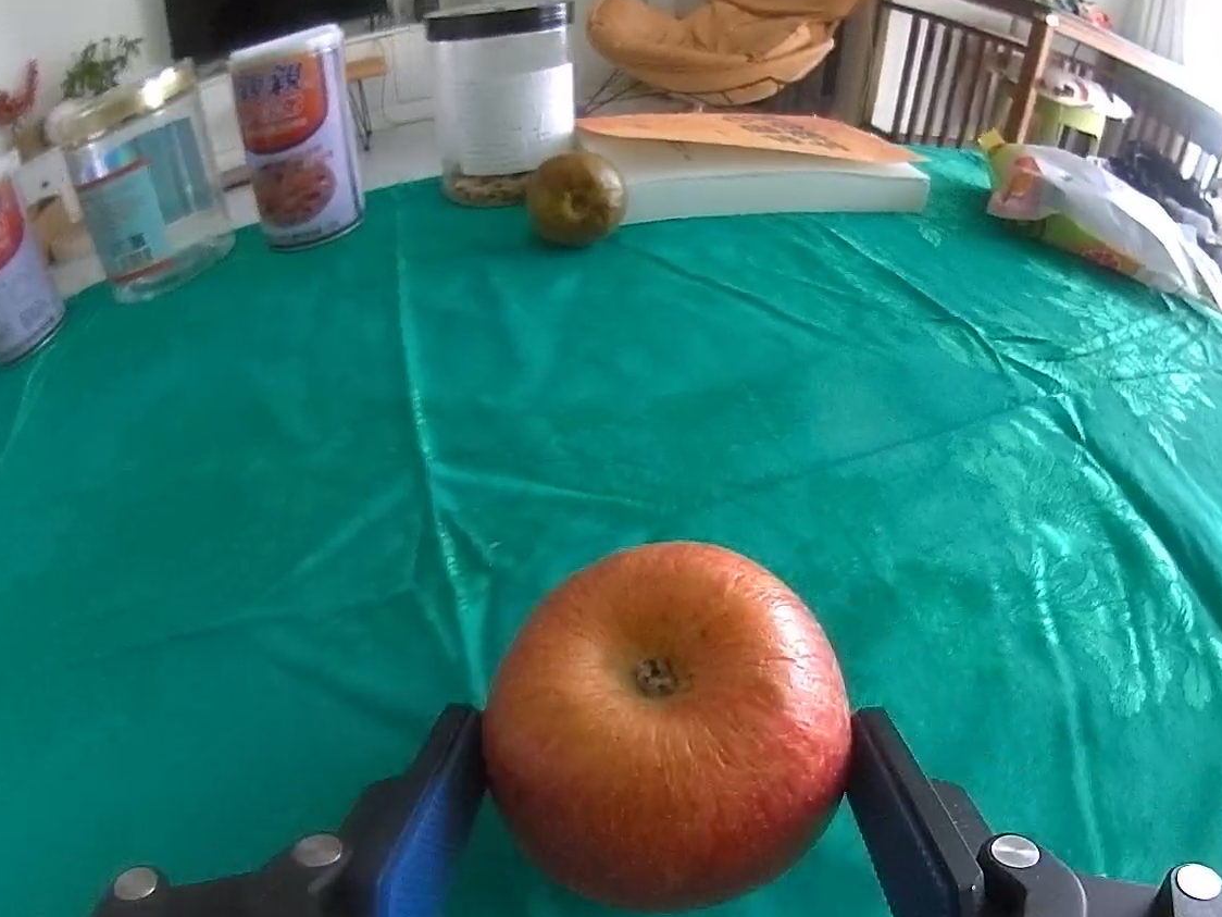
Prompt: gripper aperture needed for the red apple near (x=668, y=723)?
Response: roughly 57 mm

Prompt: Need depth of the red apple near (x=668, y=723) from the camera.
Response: roughly 90 mm

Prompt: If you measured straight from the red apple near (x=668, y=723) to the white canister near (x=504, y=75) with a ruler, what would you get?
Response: roughly 341 mm

